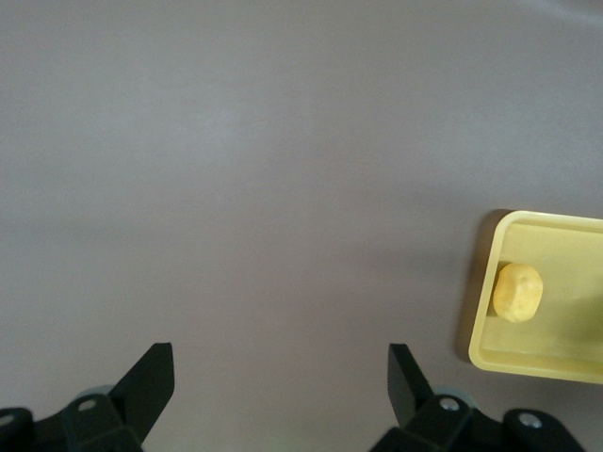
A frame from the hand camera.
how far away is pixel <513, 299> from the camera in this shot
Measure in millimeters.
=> About 542mm
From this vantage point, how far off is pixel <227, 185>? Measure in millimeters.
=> About 571mm
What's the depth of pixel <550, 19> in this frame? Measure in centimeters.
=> About 50.2cm
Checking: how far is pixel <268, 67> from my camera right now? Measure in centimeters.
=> About 53.3cm
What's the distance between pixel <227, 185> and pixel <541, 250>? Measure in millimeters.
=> About 501mm
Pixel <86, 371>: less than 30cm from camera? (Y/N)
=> N
